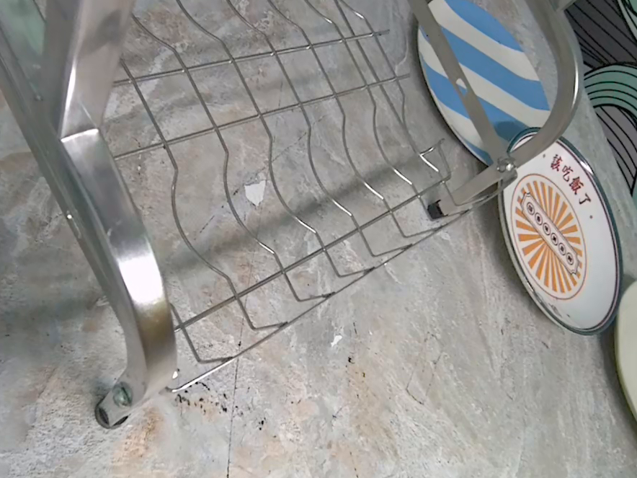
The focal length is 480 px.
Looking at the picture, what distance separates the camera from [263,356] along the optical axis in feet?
0.99

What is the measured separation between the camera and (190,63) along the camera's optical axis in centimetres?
35.1

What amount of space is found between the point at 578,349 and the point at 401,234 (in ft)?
0.76

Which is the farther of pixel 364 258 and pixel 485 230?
pixel 485 230

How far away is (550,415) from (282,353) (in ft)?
0.89

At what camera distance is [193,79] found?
347 mm

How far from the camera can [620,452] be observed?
0.47m

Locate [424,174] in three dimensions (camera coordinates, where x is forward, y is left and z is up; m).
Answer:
(0.449, -0.094, 0.052)

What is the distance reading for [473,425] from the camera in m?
0.38

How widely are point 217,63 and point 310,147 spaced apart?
0.09 meters

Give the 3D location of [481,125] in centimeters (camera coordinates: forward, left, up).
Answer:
(37.6, -12.0, 7.7)

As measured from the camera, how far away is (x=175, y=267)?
0.29 meters

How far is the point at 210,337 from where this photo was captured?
28.7cm

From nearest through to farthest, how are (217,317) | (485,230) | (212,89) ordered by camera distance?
1. (217,317)
2. (212,89)
3. (485,230)

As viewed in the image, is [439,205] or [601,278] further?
[601,278]

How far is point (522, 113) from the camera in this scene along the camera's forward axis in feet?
1.87

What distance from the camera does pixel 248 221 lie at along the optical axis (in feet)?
1.08

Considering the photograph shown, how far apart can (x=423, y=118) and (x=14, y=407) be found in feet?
1.30

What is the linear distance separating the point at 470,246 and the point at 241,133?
0.757 ft

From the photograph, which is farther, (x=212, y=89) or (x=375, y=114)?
(x=375, y=114)

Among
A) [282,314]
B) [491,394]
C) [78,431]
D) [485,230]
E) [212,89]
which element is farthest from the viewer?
[485,230]

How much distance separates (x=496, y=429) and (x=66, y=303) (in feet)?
1.08

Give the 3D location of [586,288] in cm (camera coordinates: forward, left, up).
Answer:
(51.2, -27.5, -5.0)
